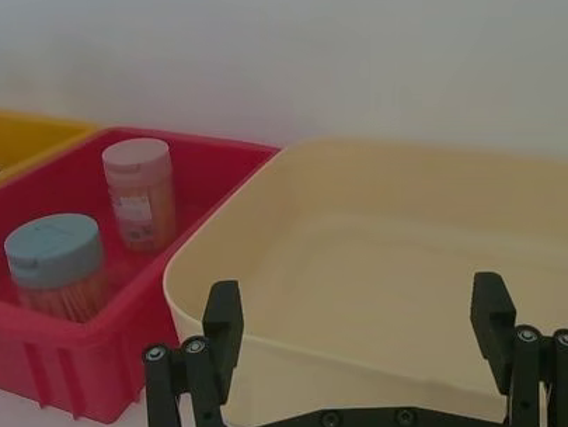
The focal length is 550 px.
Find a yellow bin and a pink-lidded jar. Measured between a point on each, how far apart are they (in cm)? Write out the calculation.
Yellow bin: pixel (16, 139), depth ≈ 53.1 cm
Pink-lidded jar: pixel (138, 163), depth ≈ 40.2 cm
Offset in the image plane ≈ 16.8 cm
Depth offset = 53.1 - 40.2 = 12.9 cm
Total distance = √(offset in the image plane² + depth offset²) = √(16.8² + 12.9²) = 21.2 cm
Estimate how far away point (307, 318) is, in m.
0.377
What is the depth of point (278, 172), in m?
0.425
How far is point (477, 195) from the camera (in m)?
0.451
